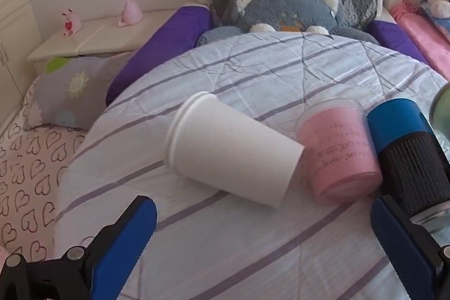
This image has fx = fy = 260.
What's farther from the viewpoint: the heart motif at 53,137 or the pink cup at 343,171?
The heart motif
